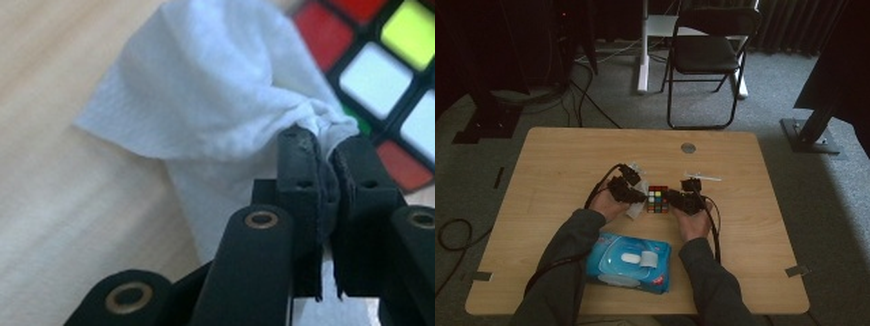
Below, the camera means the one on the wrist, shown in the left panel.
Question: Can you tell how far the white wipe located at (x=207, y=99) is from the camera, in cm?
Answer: 8.8 cm.

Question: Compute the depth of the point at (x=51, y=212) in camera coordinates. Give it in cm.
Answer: 14.2 cm.

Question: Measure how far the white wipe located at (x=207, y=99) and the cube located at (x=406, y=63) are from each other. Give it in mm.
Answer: 51 mm.

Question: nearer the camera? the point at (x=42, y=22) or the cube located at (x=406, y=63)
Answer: The cube located at (x=406, y=63).

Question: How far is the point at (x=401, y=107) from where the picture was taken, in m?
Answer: 0.089 m.

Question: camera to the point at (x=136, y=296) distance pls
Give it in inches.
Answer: 2.5 in.

